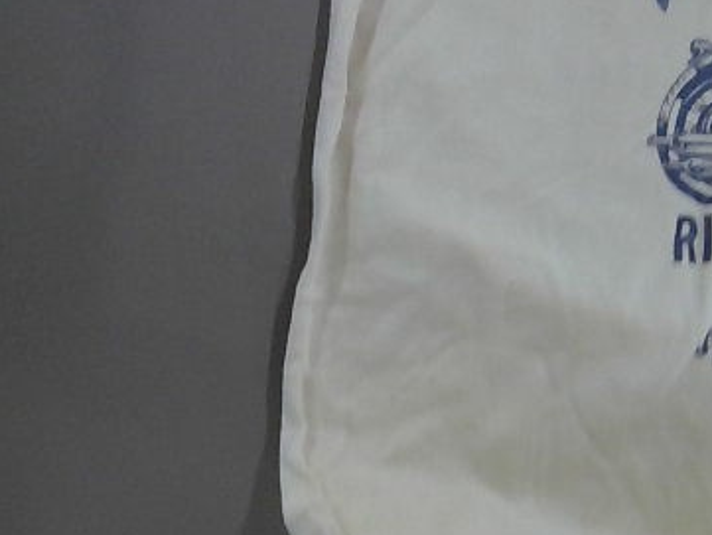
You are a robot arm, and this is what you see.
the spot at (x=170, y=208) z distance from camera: 29.6 centimeters
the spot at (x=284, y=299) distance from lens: 30.2 centimeters
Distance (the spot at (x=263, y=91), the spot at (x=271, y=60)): 1.0 centimeters
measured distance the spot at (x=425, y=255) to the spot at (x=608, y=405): 8.5 centimeters
